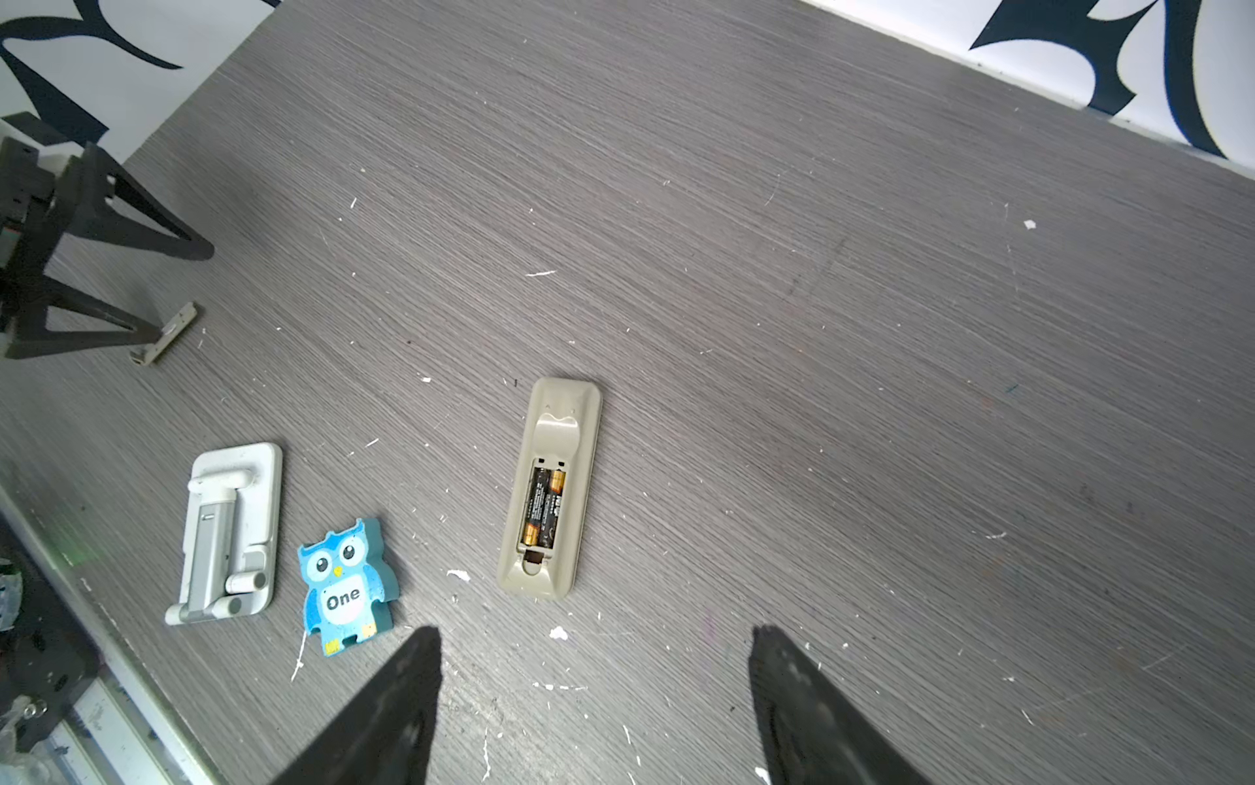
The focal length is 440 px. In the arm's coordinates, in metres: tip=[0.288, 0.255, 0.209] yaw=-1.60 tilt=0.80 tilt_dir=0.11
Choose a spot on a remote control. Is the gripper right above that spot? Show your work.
Remote control: at (550, 489)
Where the gripper would land: (639, 586)
Error right in the image: about -0.055 m
Error up in the image: about 0.055 m
Image right, in the arm's axes = (cos(yaw), sin(yaw)) = (cos(-1.60), sin(-1.60)) = (-0.029, -1.000)
Image up, in the arm's axes = (-sin(yaw), cos(yaw)) = (1.000, -0.029)
Move = error right * image right + error up * image up = -0.055 * (-0.029, -1.000) + 0.055 * (1.000, -0.029) = (0.057, 0.053) m
New position = tip + move = (0.288, 0.255) + (0.057, 0.053) = (0.345, 0.308) m
Distance to move = sqrt(0.057^2 + 0.053^2) = 0.078 m
Lined up (within 0.02 m)? 0.078 >= 0.02, so no
